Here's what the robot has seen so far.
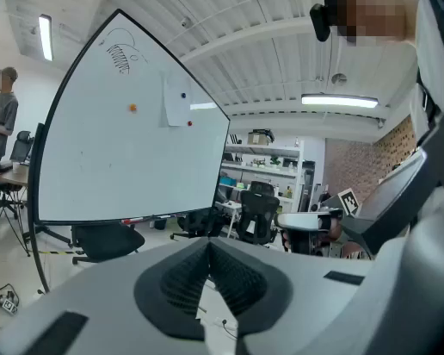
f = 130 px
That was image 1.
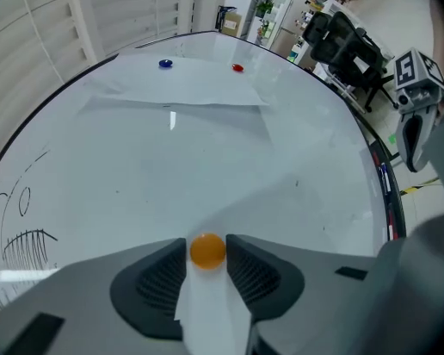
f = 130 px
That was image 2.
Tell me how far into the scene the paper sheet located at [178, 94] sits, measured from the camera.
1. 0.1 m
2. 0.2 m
2
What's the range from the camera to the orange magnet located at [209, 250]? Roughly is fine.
0.1 m
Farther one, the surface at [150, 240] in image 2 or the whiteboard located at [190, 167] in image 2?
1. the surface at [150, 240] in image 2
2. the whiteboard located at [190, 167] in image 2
2
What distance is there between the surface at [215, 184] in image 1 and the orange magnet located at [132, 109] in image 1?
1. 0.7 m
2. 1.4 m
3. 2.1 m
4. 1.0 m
4
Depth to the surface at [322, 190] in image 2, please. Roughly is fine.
0.2 m
